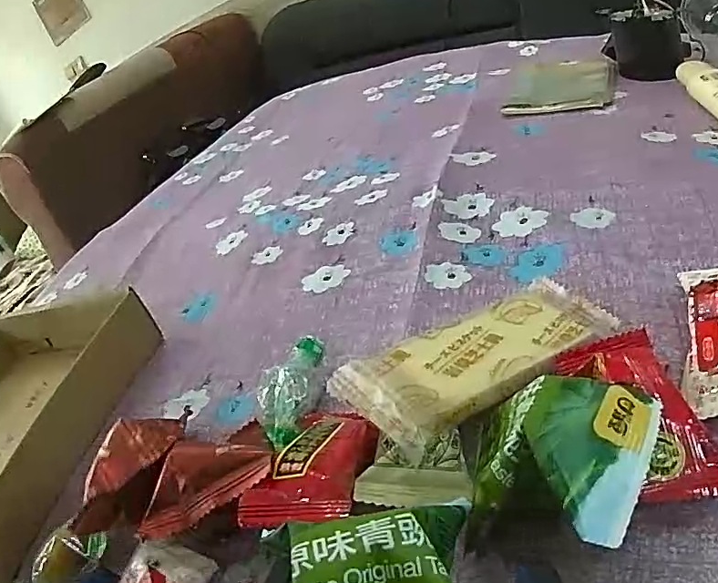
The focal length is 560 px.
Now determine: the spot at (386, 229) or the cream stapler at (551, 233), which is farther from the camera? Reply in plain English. I can't answer that: there isn't a cream stapler in the photo.
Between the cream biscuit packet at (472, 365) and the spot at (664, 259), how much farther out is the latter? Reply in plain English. My estimate is 1.5 inches.
